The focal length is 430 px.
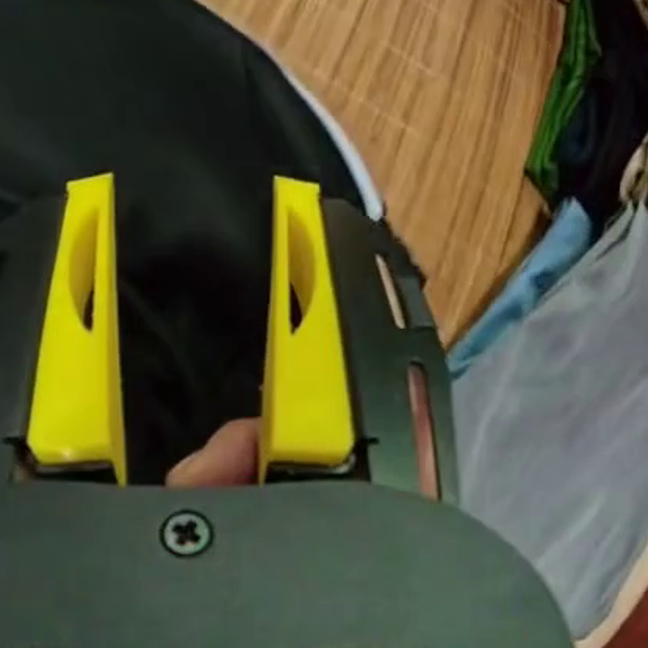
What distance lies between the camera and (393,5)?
0.305 m

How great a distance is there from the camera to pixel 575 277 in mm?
319

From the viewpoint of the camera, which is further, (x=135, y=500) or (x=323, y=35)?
(x=323, y=35)

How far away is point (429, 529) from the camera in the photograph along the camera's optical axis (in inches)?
2.30

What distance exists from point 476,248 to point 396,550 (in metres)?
0.351

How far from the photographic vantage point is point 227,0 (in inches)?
9.70

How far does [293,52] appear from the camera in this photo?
27.4cm

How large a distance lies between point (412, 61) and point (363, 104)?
0.067 metres

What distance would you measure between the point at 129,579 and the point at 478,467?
310mm

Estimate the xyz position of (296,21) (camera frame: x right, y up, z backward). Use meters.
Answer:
(-0.009, 0.219, -0.271)

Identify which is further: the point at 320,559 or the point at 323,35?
the point at 323,35

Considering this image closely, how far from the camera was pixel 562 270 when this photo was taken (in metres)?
0.364

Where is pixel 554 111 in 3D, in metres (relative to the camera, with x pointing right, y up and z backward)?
(0.249, 0.192, -0.393)

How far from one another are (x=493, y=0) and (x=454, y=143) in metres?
0.176

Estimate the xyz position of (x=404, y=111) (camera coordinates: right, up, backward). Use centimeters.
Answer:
(7.2, 16.1, -32.2)

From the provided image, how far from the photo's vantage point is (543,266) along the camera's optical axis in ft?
1.189

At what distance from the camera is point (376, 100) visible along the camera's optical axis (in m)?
0.310

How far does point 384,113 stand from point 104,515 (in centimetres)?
33.1

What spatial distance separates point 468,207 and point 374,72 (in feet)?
0.449

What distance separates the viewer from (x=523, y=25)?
37.6cm
